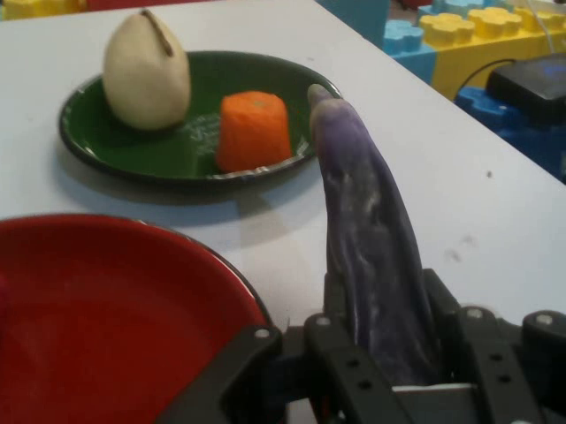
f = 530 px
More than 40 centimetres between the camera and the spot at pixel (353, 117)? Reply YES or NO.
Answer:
NO
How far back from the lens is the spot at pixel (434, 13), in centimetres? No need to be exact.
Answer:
The distance from the camera to the spot at pixel (434, 13) is 151 centimetres.
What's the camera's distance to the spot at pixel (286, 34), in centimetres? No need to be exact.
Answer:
From where the picture was taken, the spot at pixel (286, 34) is about 65 centimetres away.
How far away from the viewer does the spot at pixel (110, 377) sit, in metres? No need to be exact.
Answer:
The range from the camera to the spot at pixel (110, 377) is 0.26 metres.
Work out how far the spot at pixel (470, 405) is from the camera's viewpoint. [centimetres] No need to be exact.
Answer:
The depth of the spot at pixel (470, 405) is 11 centimetres.
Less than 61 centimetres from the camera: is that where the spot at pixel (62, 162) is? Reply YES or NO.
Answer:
YES
